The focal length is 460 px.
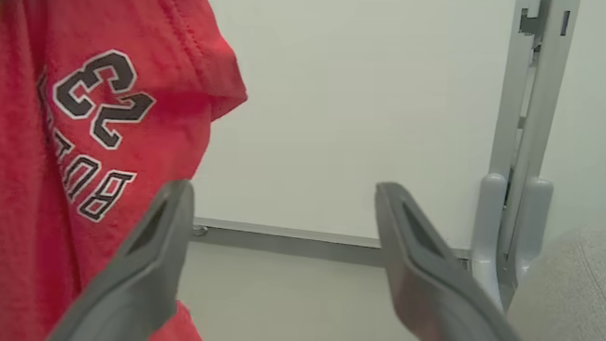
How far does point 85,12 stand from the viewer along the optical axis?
151 mm

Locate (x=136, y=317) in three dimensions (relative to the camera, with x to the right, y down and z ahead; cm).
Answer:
(-2.9, 2.6, 8.0)

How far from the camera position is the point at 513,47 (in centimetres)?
69.7

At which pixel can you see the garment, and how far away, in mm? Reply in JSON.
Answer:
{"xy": [72, 195], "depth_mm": 148}

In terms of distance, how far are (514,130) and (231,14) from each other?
50.0 cm

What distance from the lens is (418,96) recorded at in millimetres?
757

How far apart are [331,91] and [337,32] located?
3.89 inches

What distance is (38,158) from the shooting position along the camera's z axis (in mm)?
144

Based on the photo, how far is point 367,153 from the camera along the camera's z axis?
0.82 metres

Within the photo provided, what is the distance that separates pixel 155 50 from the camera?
161 millimetres

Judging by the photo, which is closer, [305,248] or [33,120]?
[33,120]

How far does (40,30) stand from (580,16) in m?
0.72

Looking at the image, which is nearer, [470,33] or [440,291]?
[440,291]

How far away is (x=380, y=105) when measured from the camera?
777 millimetres

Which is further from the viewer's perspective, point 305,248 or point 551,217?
point 305,248

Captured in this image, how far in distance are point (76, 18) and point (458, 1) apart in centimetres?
64.9

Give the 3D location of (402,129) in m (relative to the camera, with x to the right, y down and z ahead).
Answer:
(0.167, -0.069, 0.786)

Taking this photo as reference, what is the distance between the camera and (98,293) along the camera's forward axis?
7.8cm
